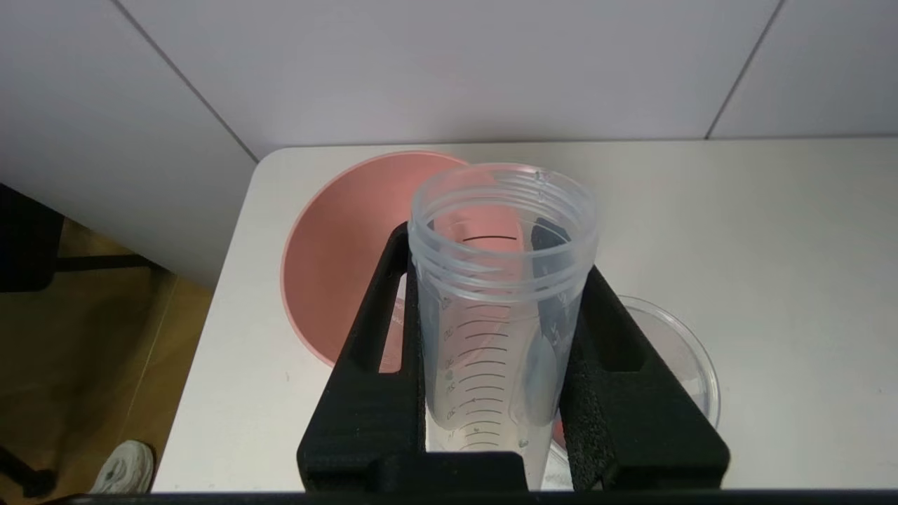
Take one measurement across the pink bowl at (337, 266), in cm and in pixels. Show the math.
True span: about 13.3 cm
Opposite edges: (292, 324), (407, 152)
Apparent span = sqrt((407 - 292)^2 + (324 - 152)^2) = 207 px
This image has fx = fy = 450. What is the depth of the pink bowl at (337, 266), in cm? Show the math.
Depth = focal length * true span / apparent span = 450 * 13.3 / 207 = 28.9 cm
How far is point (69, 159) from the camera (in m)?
0.460
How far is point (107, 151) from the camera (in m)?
0.440
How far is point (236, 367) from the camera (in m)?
0.347
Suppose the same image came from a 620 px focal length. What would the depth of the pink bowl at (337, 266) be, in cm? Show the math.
Depth = focal length * true span / apparent span = 620 * 13.3 / 207 = 39.8 cm
